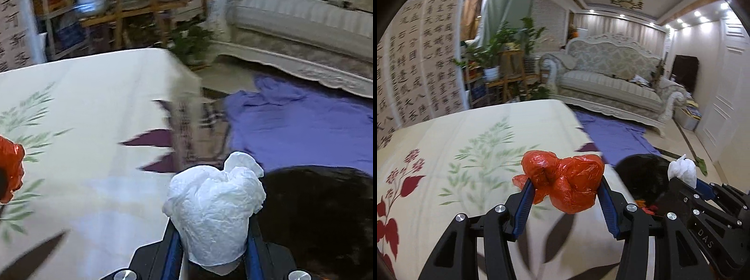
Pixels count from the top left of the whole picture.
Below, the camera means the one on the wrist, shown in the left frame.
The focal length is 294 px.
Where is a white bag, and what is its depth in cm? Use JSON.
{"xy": [216, 219], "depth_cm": 9.9}
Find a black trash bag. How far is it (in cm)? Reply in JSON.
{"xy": [351, 233], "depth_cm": 34.3}
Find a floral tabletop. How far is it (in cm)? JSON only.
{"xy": [61, 110], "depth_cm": 32.1}
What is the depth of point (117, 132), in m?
0.28
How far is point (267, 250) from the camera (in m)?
0.09
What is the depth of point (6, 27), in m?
0.93
